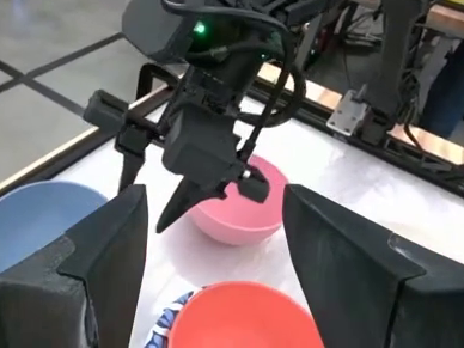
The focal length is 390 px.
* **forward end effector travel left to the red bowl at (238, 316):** 20 cm
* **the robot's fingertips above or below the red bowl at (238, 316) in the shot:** Above
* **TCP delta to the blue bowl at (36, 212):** Left: 19 cm, down: 20 cm and forward: 32 cm
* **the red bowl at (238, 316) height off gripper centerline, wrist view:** Down: 24 cm
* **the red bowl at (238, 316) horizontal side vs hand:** Right
